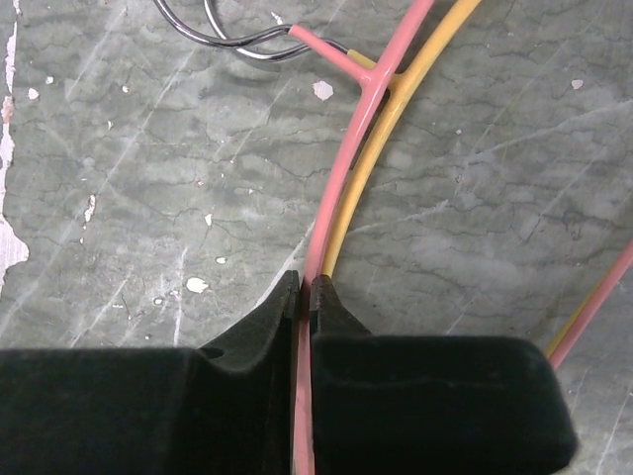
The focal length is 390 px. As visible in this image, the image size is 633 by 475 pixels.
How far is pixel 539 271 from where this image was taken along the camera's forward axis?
164 millimetres

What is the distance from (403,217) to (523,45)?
0.079 m

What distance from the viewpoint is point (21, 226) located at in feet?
0.523

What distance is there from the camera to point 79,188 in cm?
15.6

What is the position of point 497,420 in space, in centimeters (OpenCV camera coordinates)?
(1.3, 1.4, 2.9)

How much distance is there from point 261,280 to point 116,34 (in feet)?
0.360

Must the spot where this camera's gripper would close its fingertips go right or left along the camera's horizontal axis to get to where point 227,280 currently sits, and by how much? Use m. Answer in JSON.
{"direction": "left", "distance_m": 0.038}

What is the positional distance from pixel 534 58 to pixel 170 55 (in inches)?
5.45

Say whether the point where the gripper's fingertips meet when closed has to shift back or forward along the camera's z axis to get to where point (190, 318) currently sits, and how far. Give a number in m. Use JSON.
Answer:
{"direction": "forward", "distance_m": 0.019}

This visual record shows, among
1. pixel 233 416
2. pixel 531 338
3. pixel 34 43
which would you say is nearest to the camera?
pixel 233 416

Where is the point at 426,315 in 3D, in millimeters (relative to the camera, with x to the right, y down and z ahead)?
(44, 35, 168)

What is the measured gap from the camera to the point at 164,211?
0.519 ft

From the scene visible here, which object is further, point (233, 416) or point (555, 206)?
point (555, 206)

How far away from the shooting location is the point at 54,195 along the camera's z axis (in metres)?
0.157

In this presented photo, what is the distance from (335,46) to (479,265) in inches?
4.14

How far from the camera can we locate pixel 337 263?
0.163m

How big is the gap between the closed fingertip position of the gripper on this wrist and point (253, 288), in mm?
32

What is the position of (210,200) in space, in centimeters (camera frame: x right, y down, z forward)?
(-4.6, -1.4, 15.8)

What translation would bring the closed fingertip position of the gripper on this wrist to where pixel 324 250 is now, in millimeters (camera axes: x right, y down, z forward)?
(3, -10, 7)

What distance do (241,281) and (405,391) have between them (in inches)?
5.52

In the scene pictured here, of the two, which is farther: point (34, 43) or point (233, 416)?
point (34, 43)

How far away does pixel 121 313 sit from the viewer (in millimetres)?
168

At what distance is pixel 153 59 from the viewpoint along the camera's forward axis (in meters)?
0.146

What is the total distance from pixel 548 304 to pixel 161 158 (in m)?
0.173

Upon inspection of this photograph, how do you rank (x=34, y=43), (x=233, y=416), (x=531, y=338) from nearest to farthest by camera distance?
(x=233, y=416)
(x=34, y=43)
(x=531, y=338)

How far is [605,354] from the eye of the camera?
0.566ft
